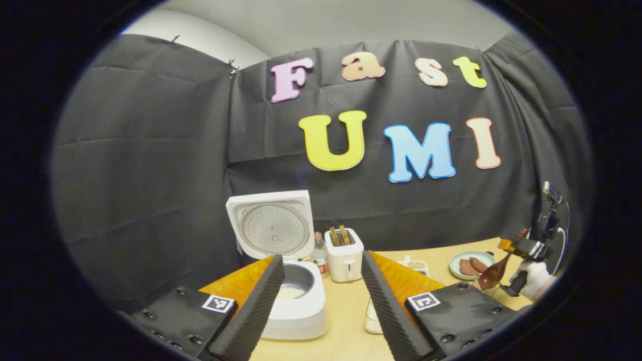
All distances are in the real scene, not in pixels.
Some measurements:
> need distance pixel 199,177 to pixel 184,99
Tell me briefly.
Best guess: 54.0 centimetres.
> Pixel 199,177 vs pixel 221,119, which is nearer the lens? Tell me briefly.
Pixel 199,177, it seems.
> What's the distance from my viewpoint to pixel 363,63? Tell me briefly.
Somewhere near 84.3 centimetres.
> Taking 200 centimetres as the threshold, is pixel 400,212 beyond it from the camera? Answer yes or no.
No.
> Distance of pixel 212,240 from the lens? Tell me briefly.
Roughly 88.4 centimetres from the viewpoint.
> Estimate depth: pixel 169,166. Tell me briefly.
Estimated at 68.3 centimetres.
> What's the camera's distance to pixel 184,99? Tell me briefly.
About 73.3 centimetres.
